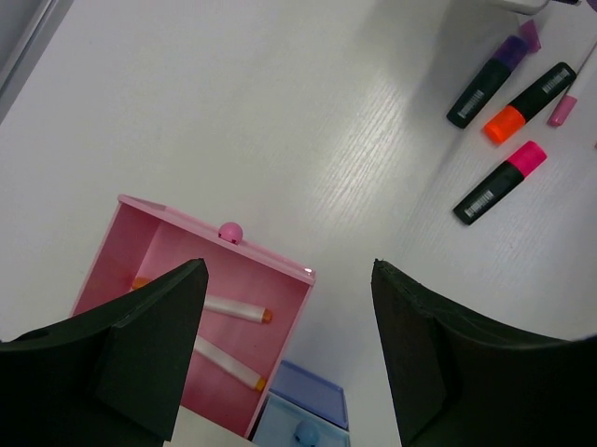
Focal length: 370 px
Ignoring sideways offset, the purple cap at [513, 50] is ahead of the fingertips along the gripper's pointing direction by 0.293 meters.
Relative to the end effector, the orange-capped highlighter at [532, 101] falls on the right.
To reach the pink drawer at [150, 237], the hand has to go left.
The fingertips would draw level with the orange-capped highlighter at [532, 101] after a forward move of 0.249 meters.
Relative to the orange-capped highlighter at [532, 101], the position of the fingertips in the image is lower.
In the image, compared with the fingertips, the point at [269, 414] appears lower.
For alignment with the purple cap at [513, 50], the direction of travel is right.
